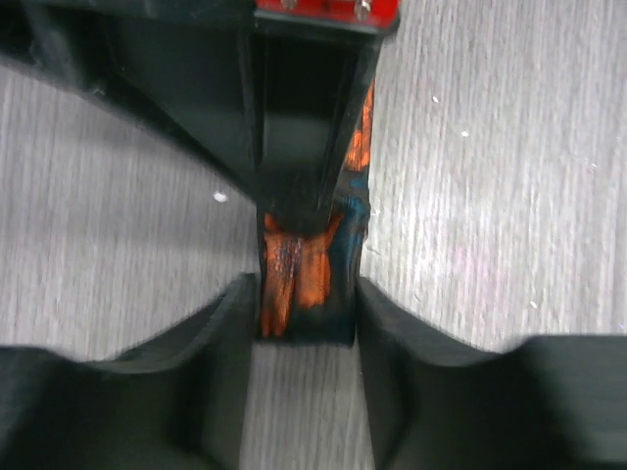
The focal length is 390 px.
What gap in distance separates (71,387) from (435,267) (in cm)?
14.0

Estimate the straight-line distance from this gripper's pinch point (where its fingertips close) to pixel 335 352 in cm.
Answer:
3.1

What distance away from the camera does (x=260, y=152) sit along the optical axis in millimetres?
101

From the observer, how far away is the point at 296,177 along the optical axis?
0.108 meters

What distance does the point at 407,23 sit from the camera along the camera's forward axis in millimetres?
158

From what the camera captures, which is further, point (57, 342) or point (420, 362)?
point (57, 342)

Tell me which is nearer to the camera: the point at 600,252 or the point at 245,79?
the point at 245,79

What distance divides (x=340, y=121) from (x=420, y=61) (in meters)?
0.092

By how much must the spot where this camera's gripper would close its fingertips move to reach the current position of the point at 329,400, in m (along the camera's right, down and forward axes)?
(0.009, 0.047, 0.004)

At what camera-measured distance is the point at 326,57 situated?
7.5 centimetres

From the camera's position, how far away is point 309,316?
0.419 feet

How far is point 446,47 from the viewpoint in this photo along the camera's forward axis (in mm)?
158

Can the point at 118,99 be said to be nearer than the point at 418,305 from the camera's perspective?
Yes

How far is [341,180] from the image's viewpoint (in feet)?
0.434

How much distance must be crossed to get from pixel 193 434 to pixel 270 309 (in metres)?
0.066

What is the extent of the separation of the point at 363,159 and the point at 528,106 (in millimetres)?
76

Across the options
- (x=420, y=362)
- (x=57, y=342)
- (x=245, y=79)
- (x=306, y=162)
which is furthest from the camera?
(x=57, y=342)

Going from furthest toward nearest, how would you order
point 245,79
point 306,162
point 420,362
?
point 306,162
point 245,79
point 420,362

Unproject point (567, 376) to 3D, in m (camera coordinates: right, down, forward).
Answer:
(0.022, 0.012, 0.032)

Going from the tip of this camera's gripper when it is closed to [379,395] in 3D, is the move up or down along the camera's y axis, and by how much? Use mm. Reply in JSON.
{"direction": "down", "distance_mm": 18}

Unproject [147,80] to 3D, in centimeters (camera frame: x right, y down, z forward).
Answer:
(-3.8, -3.5, 8.6)

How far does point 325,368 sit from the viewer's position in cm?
15.3

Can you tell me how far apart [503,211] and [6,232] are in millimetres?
202

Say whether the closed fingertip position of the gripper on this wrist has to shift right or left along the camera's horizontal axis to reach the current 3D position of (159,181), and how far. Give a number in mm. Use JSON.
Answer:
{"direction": "left", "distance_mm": 59}

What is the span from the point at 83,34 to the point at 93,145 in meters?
0.094

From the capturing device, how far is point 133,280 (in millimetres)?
154

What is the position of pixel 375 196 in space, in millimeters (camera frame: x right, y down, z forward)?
(25, -16, 156)
